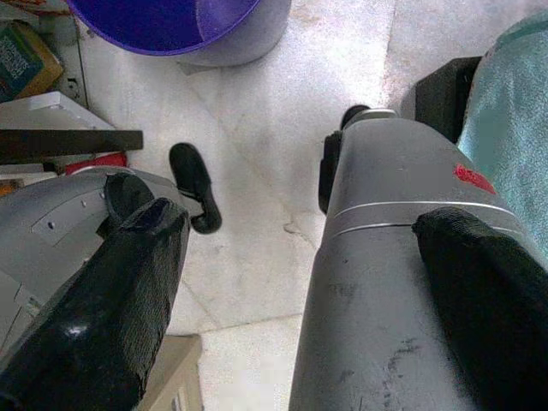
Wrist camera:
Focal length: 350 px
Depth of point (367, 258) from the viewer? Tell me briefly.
In this image, the depth of point (367, 258) is roughly 112 millimeters.

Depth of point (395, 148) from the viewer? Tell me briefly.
In this image, the depth of point (395, 148) is roughly 180 millimeters.

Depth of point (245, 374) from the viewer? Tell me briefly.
In this image, the depth of point (245, 374) is roughly 759 millimeters.

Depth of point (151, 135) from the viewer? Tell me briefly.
In this image, the depth of point (151, 135) is roughly 675 millimeters.

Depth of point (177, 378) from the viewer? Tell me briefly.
In this image, the depth of point (177, 378) is roughly 644 millimeters.

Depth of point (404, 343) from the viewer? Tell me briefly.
In this image, the depth of point (404, 343) is roughly 85 millimeters.

